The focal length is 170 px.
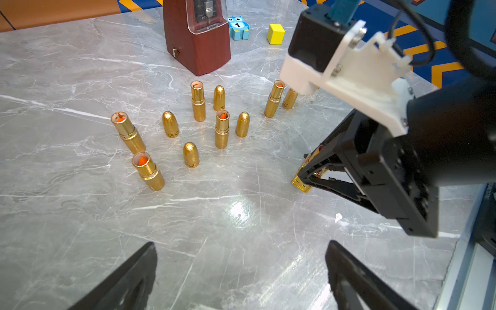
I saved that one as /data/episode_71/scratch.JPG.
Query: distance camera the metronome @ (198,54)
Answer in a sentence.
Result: Along the camera's viewing axis, the metronome @ (198,54) is 300mm out.
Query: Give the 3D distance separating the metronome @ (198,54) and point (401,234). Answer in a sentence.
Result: Point (401,234) lies at a distance from the metronome @ (198,54) of about 390mm.
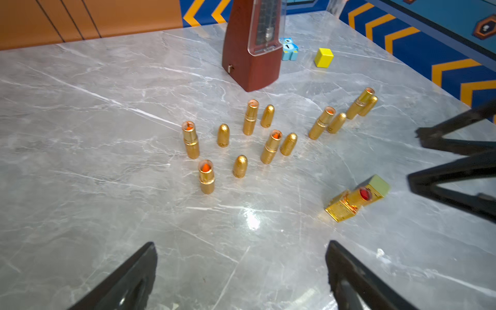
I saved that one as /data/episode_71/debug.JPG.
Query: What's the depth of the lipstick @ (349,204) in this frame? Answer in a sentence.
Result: The lipstick @ (349,204) lies at roughly 209mm from the camera.
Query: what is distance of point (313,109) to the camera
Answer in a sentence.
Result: The range from the camera to point (313,109) is 349mm.
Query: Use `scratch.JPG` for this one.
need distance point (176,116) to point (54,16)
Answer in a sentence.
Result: Point (176,116) and point (54,16) are 381mm apart.
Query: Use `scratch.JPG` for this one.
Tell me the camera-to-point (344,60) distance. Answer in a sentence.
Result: The estimated depth of point (344,60) from the camera is 110mm.
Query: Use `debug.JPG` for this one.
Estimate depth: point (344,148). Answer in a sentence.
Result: Point (344,148) lies at roughly 303mm from the camera.
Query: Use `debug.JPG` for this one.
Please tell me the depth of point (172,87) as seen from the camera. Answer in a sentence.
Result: Point (172,87) appears at a camera distance of 334mm.
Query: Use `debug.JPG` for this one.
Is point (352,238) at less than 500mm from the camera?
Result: Yes.
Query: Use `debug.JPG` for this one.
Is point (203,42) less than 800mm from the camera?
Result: Yes.
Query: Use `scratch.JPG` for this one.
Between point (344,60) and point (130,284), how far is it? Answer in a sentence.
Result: The Euclidean distance from point (130,284) to point (344,60) measures 157mm.
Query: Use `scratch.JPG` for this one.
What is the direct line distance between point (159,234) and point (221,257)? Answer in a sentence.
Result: As the crow flies, point (159,234) to point (221,257) is 71mm.
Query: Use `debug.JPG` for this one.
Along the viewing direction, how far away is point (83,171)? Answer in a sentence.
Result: In camera coordinates, point (83,171) has a depth of 231mm.
